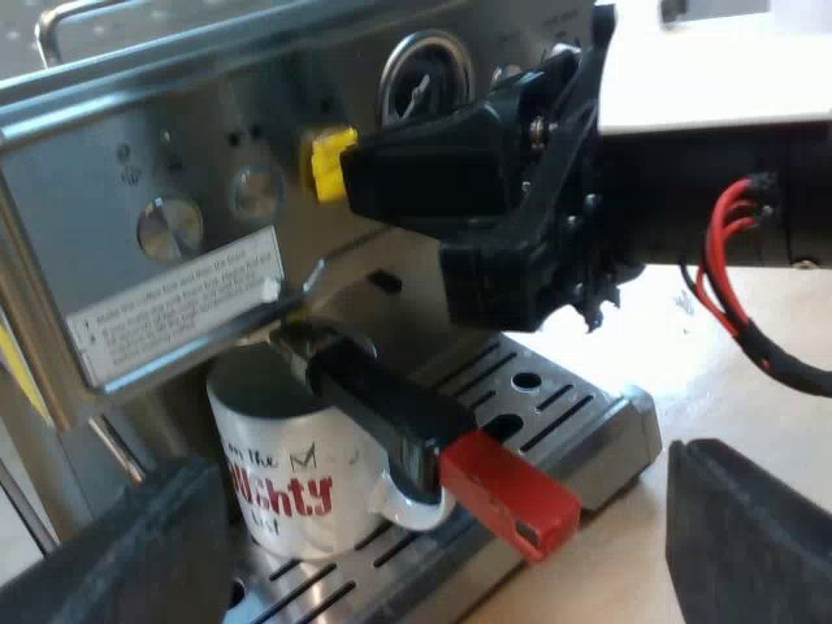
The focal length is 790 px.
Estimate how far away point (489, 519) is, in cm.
25.1
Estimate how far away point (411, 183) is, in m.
0.249
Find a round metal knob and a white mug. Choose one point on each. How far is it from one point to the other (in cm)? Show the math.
Round metal knob: pixel (172, 230), depth ~ 23.1 cm
White mug: pixel (310, 473), depth ~ 36.3 cm
Offset in the image plane ~ 9.7 cm
Depth offset = 36.3 - 23.1 = 13.2 cm
Distance = sqrt(offset in the image plane**2 + depth offset**2) = sqrt(9.7**2 + 13.2**2) = 16.4 cm
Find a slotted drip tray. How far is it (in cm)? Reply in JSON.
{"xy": [593, 438], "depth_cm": 46.1}
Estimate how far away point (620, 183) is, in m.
0.211
